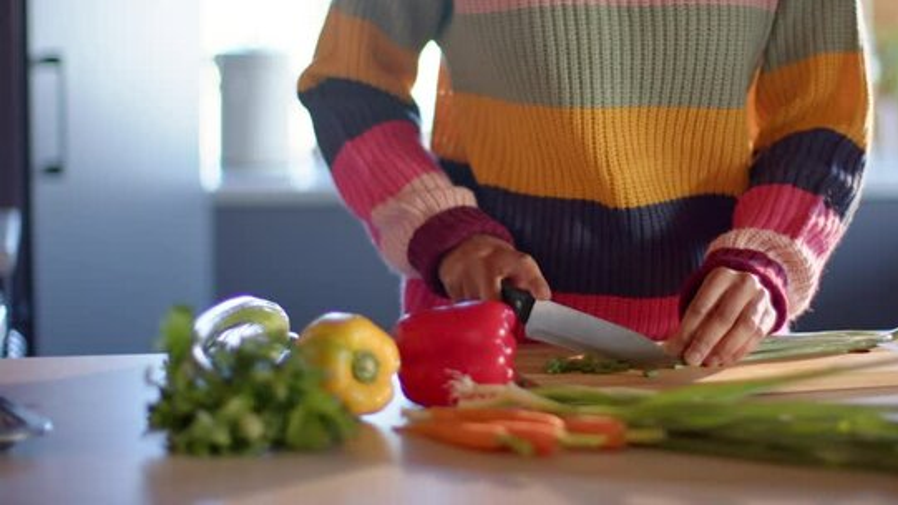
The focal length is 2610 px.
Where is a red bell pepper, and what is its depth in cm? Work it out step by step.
Location: (455, 349)
Opposite edges: (399, 372), (515, 326)
Size in pixels = sqrt((515 - 399)**2 + (372 - 326)**2) = 125 px
Physical size ~ 9.6 cm
Distance from the camera = focal length * physical size / size in pixels = 2610 * 9.6 / 125 = 200.4 cm
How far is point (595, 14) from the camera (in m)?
2.246
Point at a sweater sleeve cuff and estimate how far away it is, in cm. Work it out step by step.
Location: (449, 240)
Opposite edges: (410, 263), (487, 215)
Size in pixels = sqrt((487 - 410)**2 + (263 - 215)**2) = 91 px
Physical size ~ 7.5 cm
Distance from the camera = focal length * physical size / size in pixels = 2610 * 7.5 / 91 = 215.1 cm
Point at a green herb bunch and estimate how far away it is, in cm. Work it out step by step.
Location: (241, 397)
Opposite edges: (151, 381), (354, 427)
Size in pixels = sqrt((354 - 151)**2 + (427 - 381)**2) = 208 px
Physical size ~ 14.4 cm
Distance from the camera = focal length * physical size / size in pixels = 2610 * 14.4 / 208 = 180.7 cm
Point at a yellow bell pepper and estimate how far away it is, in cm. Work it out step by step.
Location: (352, 359)
Opposite edges: (317, 319), (387, 402)
Size in pixels = sqrt((387 - 317)**2 + (402 - 319)**2) = 109 px
Physical size ~ 8.0 cm
Distance from the camera = focal length * physical size / size in pixels = 2610 * 8.0 / 109 = 191.6 cm
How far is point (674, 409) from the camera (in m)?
1.839
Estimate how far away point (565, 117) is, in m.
2.258
